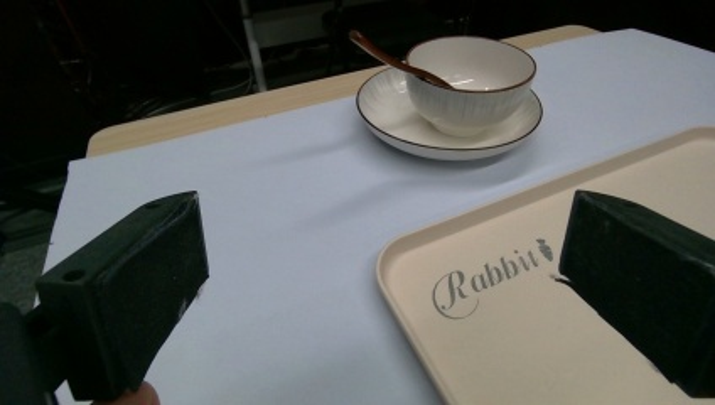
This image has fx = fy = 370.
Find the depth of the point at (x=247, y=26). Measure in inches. About 58.4 inches
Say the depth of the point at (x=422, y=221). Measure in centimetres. About 29.1 centimetres
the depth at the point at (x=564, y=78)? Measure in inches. About 18.1 inches
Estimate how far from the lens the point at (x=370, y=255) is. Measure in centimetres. About 26.7 centimetres
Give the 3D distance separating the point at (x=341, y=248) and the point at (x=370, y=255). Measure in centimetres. About 2.2 centimetres
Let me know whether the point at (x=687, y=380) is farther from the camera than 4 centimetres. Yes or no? Yes
